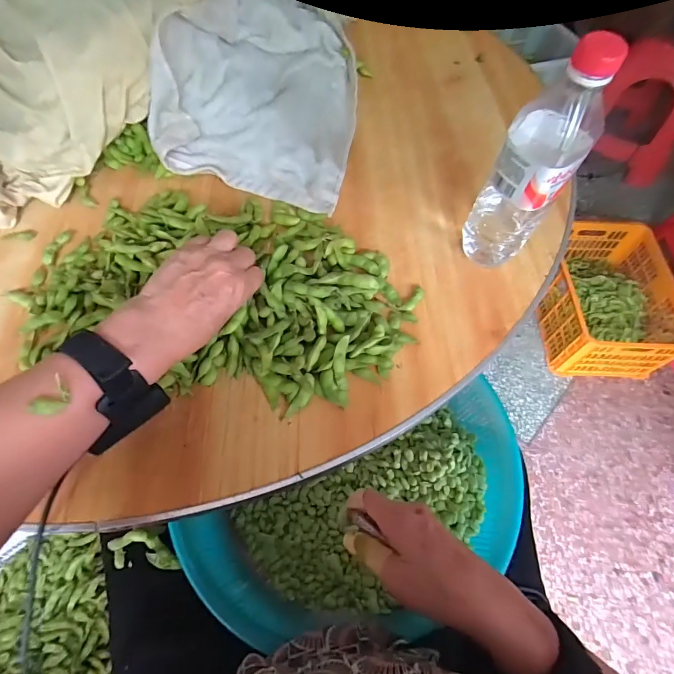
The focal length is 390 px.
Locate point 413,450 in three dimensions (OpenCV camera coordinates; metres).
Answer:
(0.102, 0.150, 0.524)

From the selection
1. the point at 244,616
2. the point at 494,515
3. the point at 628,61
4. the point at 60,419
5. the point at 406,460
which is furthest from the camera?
the point at 628,61

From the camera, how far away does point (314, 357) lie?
14.54 inches

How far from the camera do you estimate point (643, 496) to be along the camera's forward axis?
105.3 centimetres

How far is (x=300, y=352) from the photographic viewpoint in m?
0.37

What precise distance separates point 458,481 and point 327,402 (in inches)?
9.28

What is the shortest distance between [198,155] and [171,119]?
52mm

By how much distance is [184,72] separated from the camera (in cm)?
49.4

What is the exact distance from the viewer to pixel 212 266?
33.6cm

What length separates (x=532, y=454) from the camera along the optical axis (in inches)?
43.90

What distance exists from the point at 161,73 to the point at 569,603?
1.30 metres

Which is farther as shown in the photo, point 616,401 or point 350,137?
point 616,401

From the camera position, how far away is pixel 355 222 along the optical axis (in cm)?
49.7

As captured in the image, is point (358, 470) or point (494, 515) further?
point (358, 470)

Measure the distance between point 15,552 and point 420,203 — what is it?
0.95 m

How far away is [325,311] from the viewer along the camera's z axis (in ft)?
1.30

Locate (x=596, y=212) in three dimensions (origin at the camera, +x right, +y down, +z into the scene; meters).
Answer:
(1.115, -0.534, 1.694)

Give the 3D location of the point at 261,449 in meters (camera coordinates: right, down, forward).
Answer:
(-0.068, 0.101, 0.356)

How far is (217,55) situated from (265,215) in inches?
8.61

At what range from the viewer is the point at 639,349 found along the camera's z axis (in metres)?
1.13

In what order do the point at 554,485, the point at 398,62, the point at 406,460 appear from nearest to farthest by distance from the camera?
the point at 406,460 → the point at 398,62 → the point at 554,485

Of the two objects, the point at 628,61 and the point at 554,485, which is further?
the point at 628,61

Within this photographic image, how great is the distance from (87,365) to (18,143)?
1.256 ft
